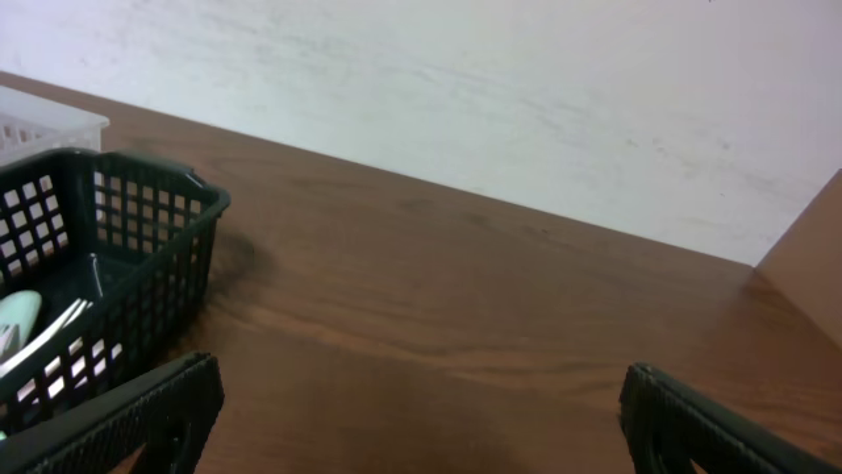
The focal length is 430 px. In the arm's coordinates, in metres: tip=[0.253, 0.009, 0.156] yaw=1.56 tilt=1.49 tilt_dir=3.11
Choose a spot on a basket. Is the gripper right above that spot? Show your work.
Basket: at (109, 215)
Going straight down, the gripper lands: below the picture
Error right in the picture: about -0.212 m
Error up in the picture: about 0.215 m
Picture right, in the arm's axes = (cos(yaw), sin(yaw)) = (cos(1.56), sin(1.56)) = (0.011, 1.000)
Picture up, in the arm's axes = (-sin(yaw), cos(yaw)) = (-1.000, 0.011)
Move = error right * picture right + error up * picture up = -0.212 * (0.011, 1.000) + 0.215 * (-1.000, 0.011) = (-0.217, -0.210) m
New position = tip + move = (0.253, 0.009) + (-0.217, -0.210) = (0.036, -0.201) m
Distance to move = sqrt((-0.217)^2 + (-0.210)^2) = 0.302 m
Lined up (within 0.02 m)? 0.302 >= 0.02, so no
